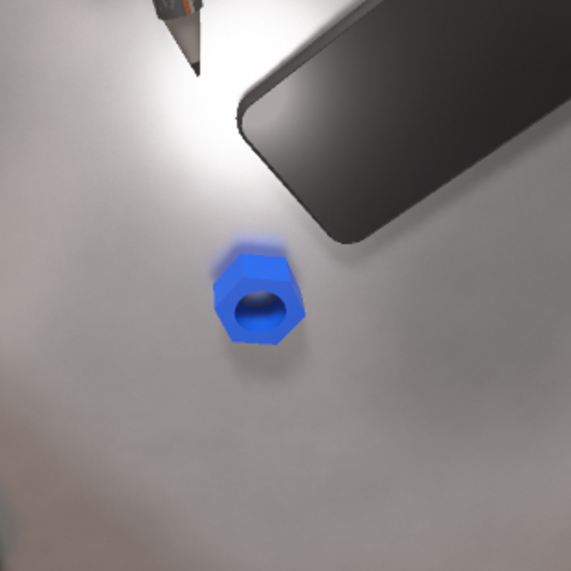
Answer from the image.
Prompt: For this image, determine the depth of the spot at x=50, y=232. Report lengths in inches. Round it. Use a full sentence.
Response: The camera sees the spot at x=50, y=232 at a depth of 10 inches.

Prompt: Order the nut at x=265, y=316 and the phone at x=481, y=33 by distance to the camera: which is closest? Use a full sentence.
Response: Comparing how far the nut at x=265, y=316 and the phone at x=481, y=33 are from the camera, the nearer is the phone.

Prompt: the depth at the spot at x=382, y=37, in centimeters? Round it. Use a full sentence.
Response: The camera sees the spot at x=382, y=37 at a depth of 23 centimeters.

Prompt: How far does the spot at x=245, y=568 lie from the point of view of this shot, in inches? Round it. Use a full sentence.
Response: Relative to the camera, the spot at x=245, y=568 sits at a depth of 16 inches.

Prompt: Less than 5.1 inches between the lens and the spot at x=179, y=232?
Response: No.

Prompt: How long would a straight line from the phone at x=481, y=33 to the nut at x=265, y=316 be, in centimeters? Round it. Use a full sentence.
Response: The real-world distance between the phone at x=481, y=33 and the nut at x=265, y=316 is approximately 14 centimeters.

